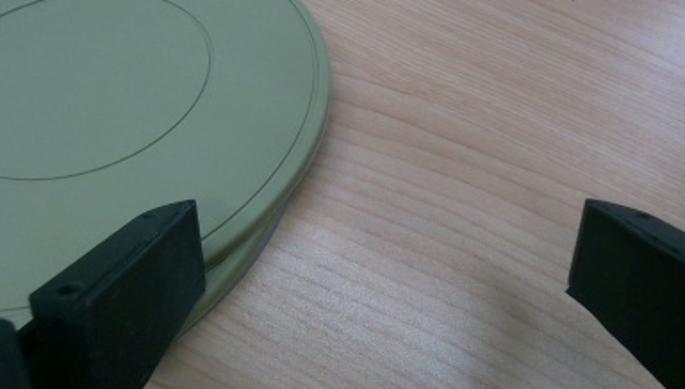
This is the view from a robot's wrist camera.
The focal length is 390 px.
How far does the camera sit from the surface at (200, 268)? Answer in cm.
I'd estimate 8.7 centimeters.
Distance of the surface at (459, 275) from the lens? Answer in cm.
That's 11.5 centimeters.
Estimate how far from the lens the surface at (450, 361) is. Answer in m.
I'd say 0.104 meters.
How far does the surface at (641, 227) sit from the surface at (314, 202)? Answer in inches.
It comes to 3.3 inches.
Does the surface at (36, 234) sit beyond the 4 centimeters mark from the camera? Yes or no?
Yes.
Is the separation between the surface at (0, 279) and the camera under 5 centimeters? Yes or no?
No.
